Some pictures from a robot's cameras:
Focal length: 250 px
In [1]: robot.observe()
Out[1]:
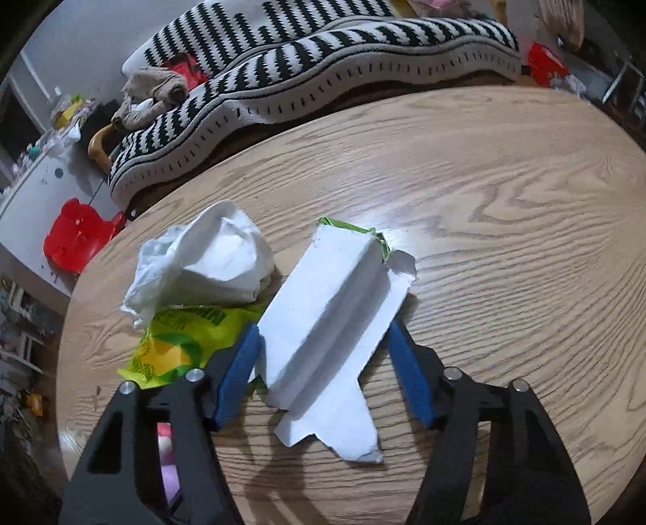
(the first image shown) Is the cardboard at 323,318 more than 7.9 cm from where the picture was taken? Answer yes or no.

yes

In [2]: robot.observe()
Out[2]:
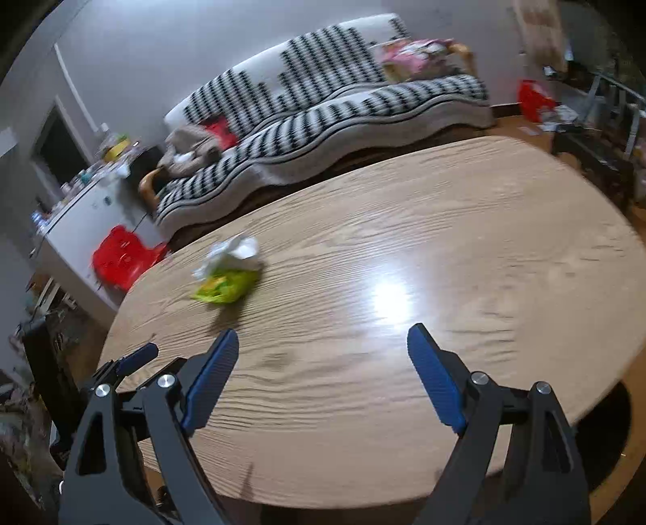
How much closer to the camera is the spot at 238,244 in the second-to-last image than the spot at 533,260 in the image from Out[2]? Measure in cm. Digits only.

7.5

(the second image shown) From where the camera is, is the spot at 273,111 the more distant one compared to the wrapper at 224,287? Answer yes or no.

yes

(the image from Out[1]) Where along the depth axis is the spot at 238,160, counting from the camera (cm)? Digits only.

27.7

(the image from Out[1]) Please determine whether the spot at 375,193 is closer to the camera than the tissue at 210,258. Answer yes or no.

no

